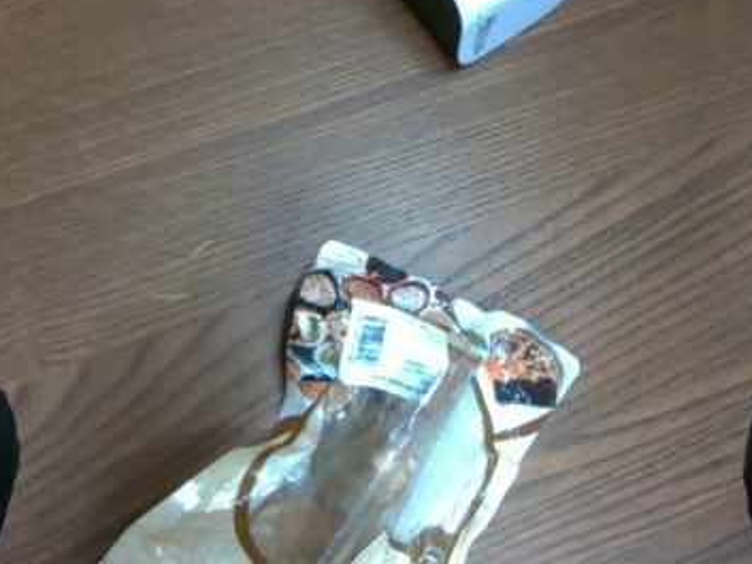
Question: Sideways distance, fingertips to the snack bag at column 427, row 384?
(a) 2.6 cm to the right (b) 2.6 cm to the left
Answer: (a)

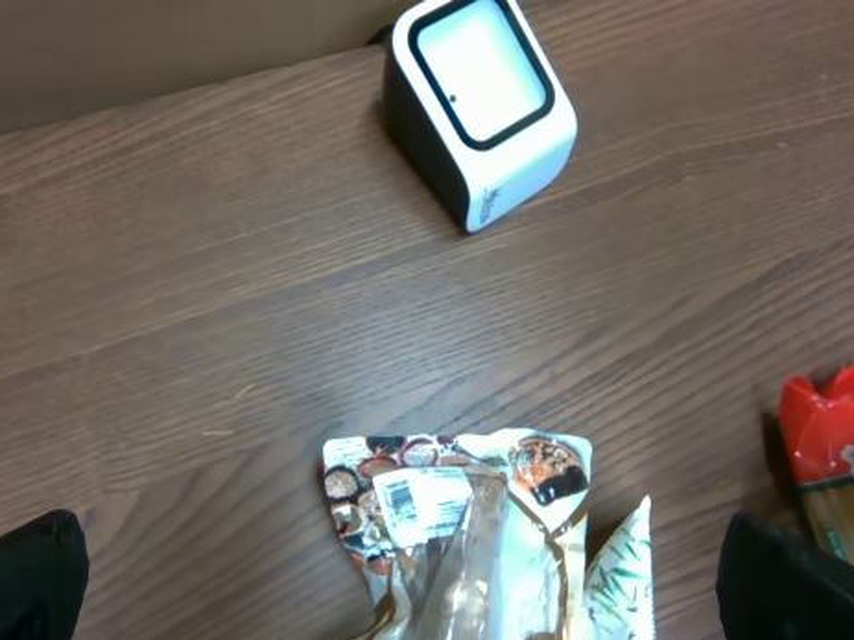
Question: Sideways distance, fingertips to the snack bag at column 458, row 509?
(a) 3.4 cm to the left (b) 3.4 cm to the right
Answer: (b)

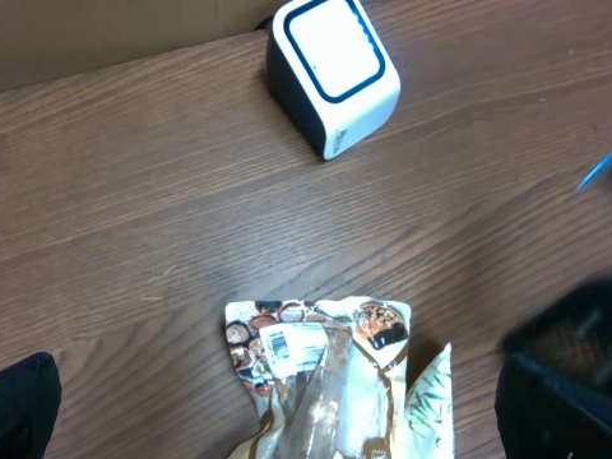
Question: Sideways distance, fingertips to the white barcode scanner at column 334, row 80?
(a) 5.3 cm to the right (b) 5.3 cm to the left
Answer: (a)

